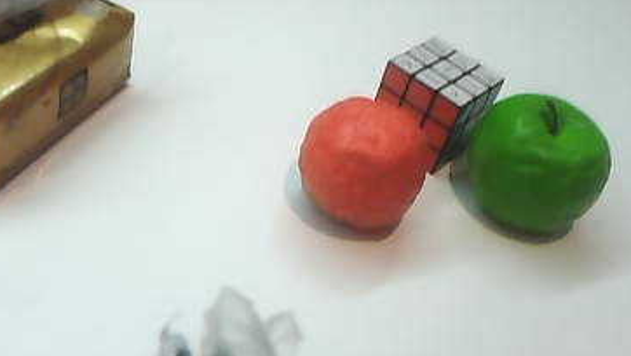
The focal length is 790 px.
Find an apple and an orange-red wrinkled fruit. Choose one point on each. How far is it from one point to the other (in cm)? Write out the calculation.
Apple: pixel (541, 161), depth ≈ 44.7 cm
Orange-red wrinkled fruit: pixel (366, 157), depth ≈ 41.8 cm
Difference in the image plane ≈ 10.1 cm
Depth difference = 44.7 - 41.8 = 2.9 cm
Total distance = sqrt(difference in the image plane^2 + depth difference^2) = sqrt(10.1^2 + 2.9^2) = 10.5 cm
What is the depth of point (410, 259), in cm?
44.8
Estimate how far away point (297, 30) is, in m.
0.622
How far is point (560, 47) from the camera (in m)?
0.688
